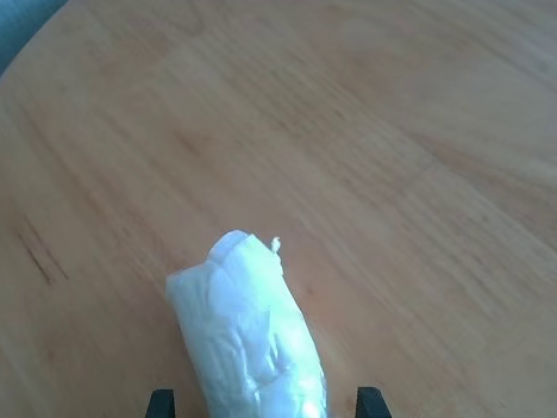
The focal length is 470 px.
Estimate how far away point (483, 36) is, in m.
0.264
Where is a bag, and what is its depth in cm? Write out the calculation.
Location: (260, 362)
Endpoints: (205, 398), (319, 356)
Span in pixels = sqrt((319 - 205)^2 + (398 - 356)^2) = 121 px
True span ≈ 4.2 cm
Distance from the camera = focal length * true span / span in pixels = 470 * 4.2 / 121 = 16.3 cm
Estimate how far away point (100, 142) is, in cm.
26.7
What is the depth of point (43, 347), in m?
0.218
